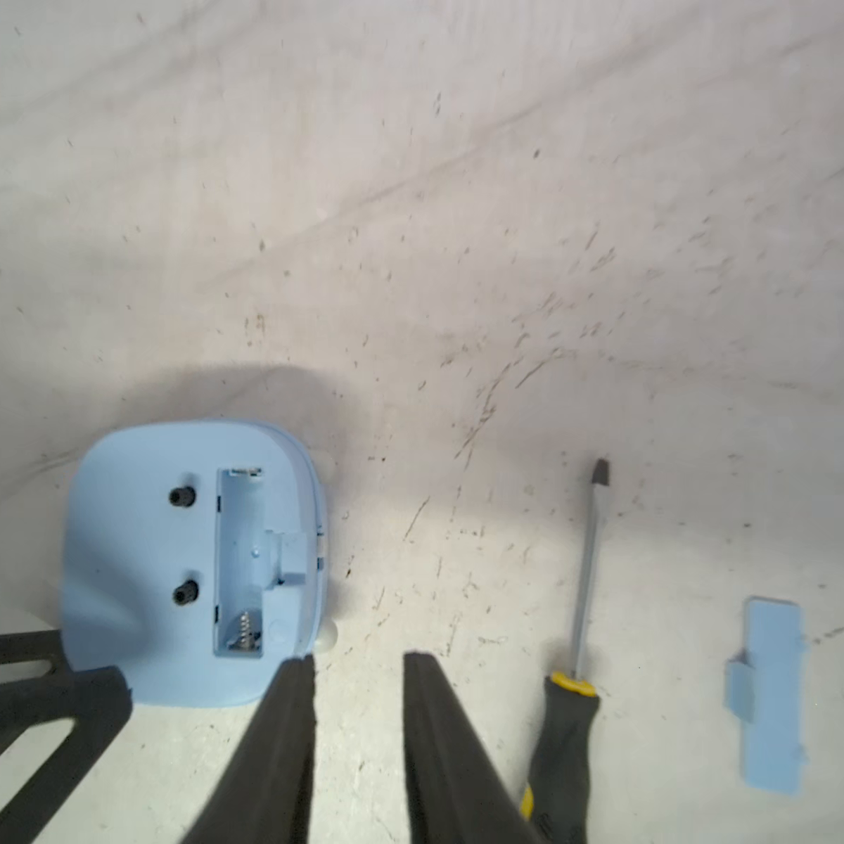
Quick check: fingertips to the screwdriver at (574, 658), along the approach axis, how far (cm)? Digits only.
5.6
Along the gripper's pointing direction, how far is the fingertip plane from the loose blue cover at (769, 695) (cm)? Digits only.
4.4
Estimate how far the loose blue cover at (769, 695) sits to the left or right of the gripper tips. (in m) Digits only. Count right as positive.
0.143
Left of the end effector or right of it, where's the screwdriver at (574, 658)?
right
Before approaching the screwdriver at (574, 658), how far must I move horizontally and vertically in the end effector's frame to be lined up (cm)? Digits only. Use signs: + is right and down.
8.0, 6.5
